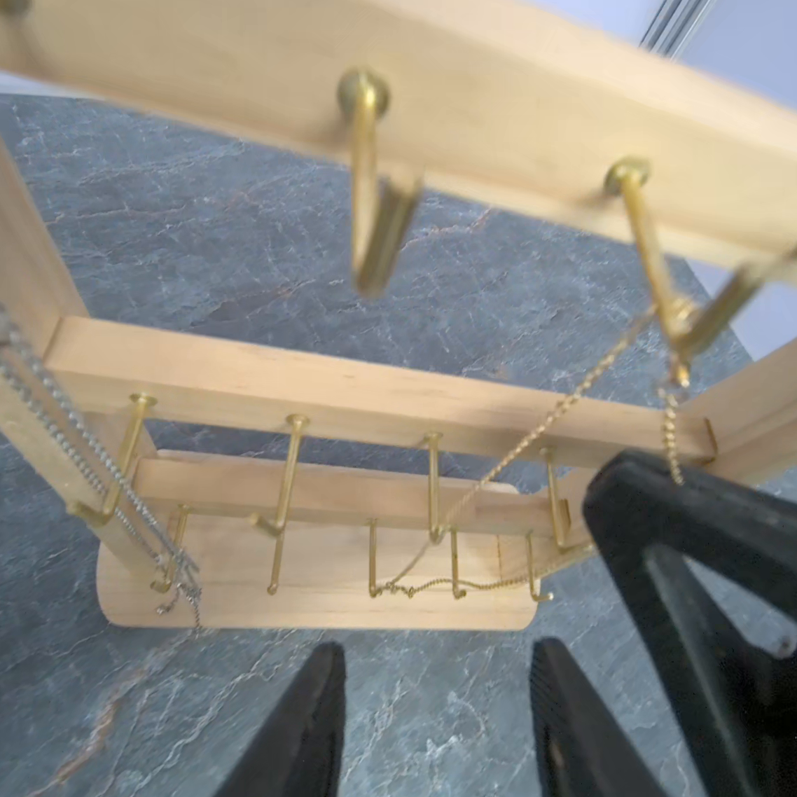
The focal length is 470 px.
Horizontal and vertical move so the jaws point at the top crossbar @ (477, 116)?
[A] 0.7 centimetres to the right, then 9.1 centimetres up
[B] 0.7 centimetres to the right, then 9.1 centimetres down
=> [A] 0.7 centimetres to the right, then 9.1 centimetres up
how far do I still have to push forward to be even with the top crossbar @ (477, 116)
=> 1.5 centimetres
